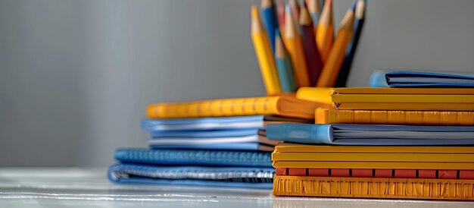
How far from the camera would you say the orange notebook @ (237, 108) is, in meters? -> 1.13m
I'm curious how long the orange notebook @ (237, 108) is. [meters] -> 0.18m
Depth of the blue notebook @ (192, 176) from the viewer, in meters? -> 1.15m
